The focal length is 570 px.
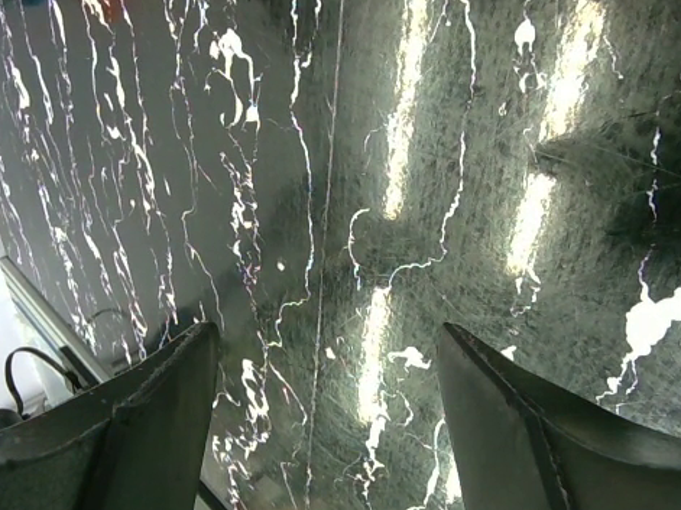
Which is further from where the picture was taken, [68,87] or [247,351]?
[68,87]

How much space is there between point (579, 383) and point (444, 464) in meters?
0.088

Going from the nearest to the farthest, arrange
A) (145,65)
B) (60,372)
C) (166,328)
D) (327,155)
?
(327,155), (145,65), (166,328), (60,372)

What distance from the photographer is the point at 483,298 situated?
195 mm

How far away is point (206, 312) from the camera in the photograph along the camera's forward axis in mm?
362

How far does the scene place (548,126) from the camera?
6.15 inches

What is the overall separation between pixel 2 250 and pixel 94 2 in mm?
607

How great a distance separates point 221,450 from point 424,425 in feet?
0.810

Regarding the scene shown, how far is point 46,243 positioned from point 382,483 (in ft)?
1.493

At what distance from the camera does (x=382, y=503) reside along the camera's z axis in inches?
11.67

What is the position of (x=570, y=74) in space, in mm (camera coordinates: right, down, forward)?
(59, -47, 147)

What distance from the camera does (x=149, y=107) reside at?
314 mm

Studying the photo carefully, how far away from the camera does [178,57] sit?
0.274 m

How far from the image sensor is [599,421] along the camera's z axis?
0.084 metres

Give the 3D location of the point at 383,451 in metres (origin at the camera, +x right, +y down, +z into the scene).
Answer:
(0.021, 0.096, 0.276)

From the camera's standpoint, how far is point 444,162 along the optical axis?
186 mm

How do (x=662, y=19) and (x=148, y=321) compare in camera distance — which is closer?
(x=662, y=19)

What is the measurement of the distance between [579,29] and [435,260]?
0.090m

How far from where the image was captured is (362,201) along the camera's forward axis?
0.724 ft

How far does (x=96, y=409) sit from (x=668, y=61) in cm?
14.0

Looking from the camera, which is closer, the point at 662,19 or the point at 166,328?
the point at 662,19

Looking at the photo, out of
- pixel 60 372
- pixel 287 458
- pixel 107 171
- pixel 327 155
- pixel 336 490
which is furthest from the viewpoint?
pixel 60 372

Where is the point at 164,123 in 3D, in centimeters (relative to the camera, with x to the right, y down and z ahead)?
(-9.6, -7.2, 30.8)
